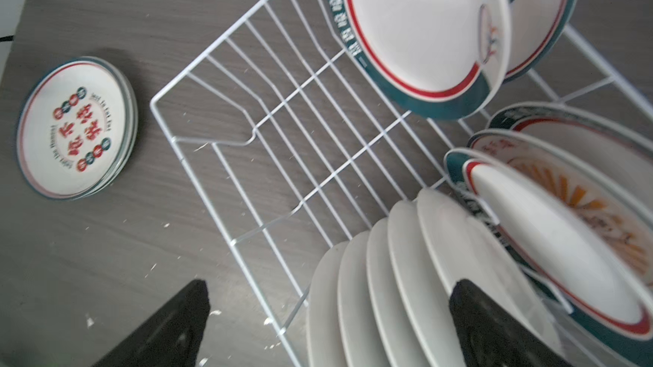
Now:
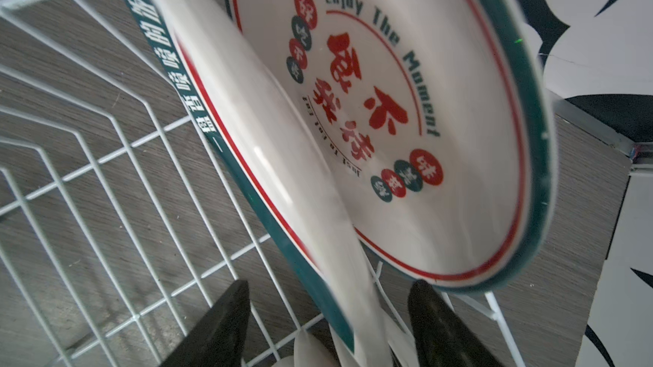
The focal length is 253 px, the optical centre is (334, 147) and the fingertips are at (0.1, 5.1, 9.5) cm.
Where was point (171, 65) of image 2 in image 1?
[337, 9]
